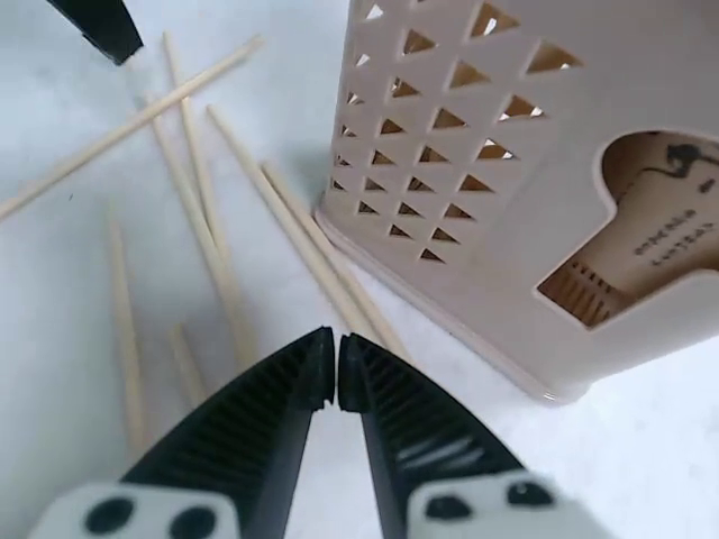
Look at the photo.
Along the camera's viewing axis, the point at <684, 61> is 9.7 cm out.
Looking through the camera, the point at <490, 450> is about 8.8 cm away.
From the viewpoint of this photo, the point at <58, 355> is 20.0 cm away.
